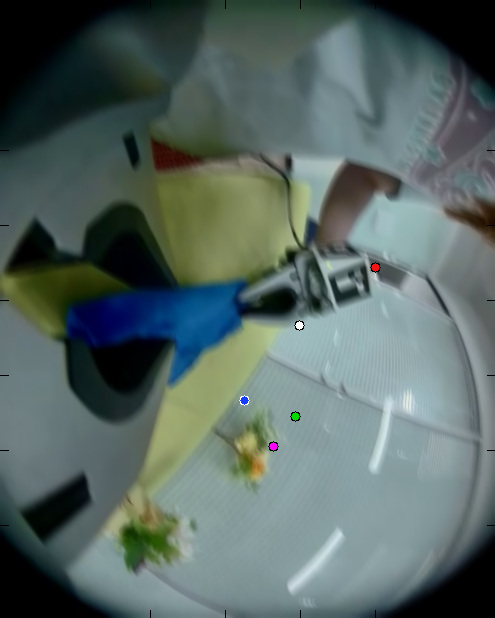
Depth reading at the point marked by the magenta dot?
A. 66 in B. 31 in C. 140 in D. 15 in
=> D
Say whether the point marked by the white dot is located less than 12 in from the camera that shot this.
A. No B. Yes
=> A
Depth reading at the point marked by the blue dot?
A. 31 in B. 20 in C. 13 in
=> B
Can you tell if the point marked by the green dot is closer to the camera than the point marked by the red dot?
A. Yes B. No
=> A
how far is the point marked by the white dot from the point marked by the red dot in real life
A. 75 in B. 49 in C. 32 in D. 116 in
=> A
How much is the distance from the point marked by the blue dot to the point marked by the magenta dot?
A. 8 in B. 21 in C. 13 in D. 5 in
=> A
